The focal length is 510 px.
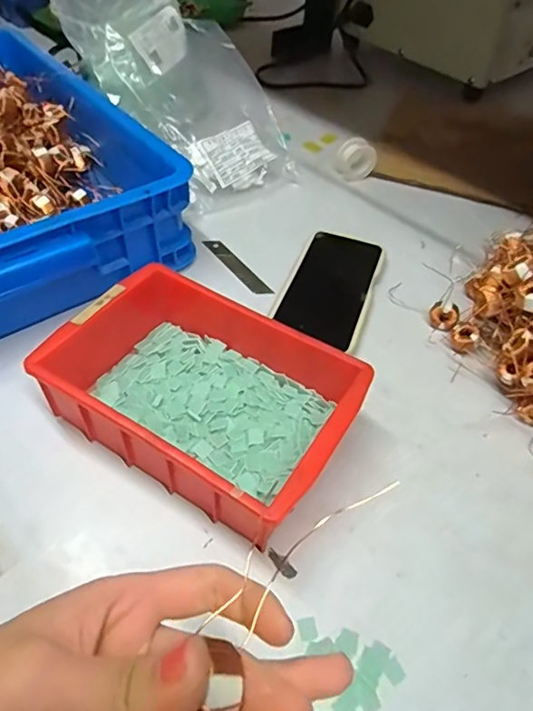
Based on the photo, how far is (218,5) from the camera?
910 mm

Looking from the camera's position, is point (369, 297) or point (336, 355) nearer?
point (336, 355)

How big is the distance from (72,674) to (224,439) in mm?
226

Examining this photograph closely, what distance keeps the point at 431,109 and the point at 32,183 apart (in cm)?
56.9

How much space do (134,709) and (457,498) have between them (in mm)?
274

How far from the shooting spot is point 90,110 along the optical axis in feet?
1.86

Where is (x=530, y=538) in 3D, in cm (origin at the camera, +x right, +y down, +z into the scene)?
(17.5, 12.1, 33.6)

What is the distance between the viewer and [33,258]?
0.38 m

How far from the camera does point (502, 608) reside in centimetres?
30.7

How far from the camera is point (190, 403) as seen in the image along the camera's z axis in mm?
377

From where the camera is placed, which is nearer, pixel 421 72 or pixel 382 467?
pixel 382 467

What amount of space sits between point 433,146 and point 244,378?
48.1 centimetres

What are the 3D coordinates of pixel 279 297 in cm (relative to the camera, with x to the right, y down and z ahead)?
(1.2, -5.4, 46.8)

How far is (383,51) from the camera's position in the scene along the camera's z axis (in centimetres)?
85.1

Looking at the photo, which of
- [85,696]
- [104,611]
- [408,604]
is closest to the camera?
[85,696]

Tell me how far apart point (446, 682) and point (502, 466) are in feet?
0.50

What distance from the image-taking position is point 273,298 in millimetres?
471

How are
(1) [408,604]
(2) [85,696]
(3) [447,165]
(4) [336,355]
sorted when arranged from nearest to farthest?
(2) [85,696]
(1) [408,604]
(4) [336,355]
(3) [447,165]

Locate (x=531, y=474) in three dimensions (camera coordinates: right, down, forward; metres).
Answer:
(0.192, 0.086, 0.367)

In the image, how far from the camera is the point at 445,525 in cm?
34.0

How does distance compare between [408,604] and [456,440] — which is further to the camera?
[456,440]

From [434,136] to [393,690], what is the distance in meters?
0.66

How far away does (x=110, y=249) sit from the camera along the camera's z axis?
1.424ft
